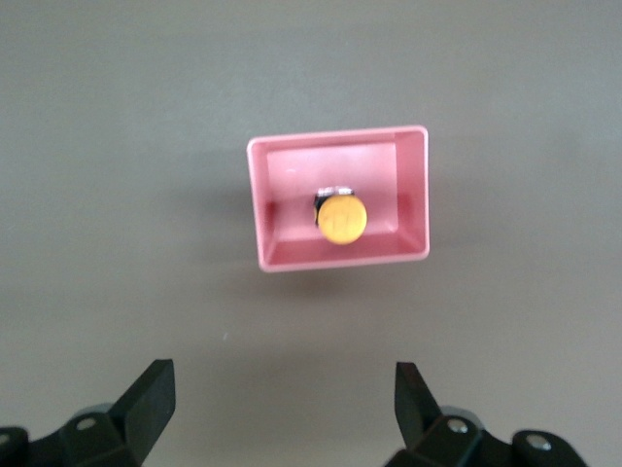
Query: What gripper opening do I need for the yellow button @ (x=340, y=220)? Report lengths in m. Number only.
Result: 0.039
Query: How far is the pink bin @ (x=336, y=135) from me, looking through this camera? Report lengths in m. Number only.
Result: 0.304
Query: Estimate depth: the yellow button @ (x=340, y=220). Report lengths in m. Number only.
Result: 0.298
